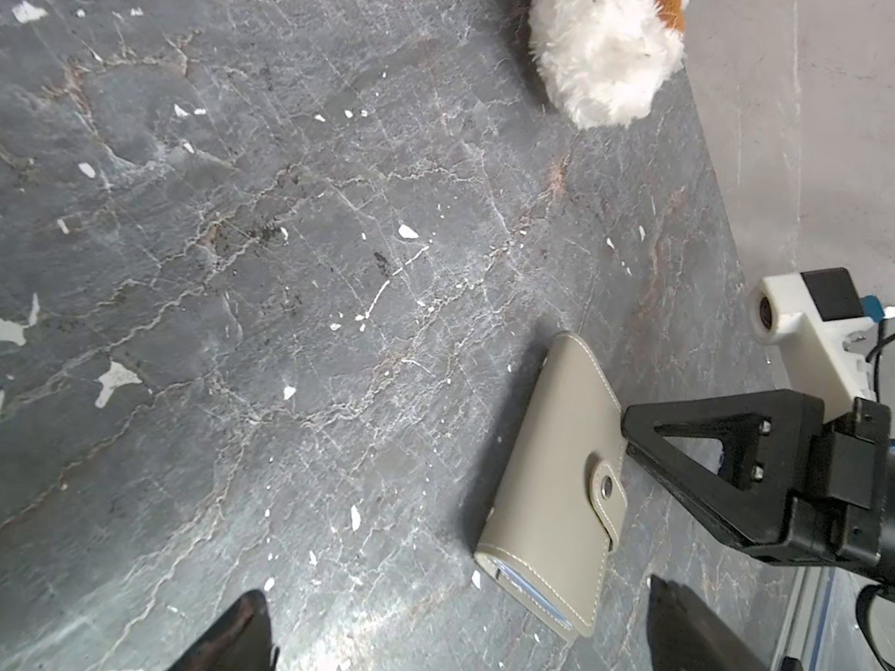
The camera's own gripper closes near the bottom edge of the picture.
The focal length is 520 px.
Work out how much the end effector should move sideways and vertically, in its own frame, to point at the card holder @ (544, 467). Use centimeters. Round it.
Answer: Right 3 cm / down 6 cm.
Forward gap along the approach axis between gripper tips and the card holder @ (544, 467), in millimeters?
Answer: About 106 mm.
